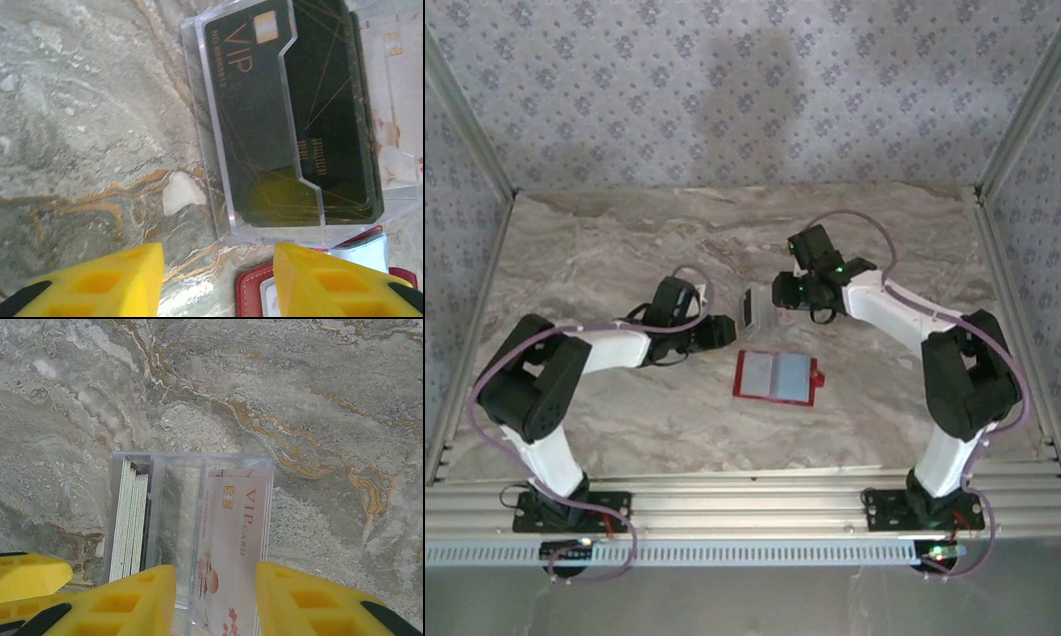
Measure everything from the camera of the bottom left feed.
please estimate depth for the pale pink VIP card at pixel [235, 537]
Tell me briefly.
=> It's 11.6 cm away.
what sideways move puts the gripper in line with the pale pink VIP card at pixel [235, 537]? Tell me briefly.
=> Roughly 0.9 cm right for the pale pink VIP card at pixel [235, 537].
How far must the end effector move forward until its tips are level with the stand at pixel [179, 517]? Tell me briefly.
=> The stand at pixel [179, 517]: 9.3 cm.
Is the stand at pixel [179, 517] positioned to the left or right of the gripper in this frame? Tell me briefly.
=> I'd say left.
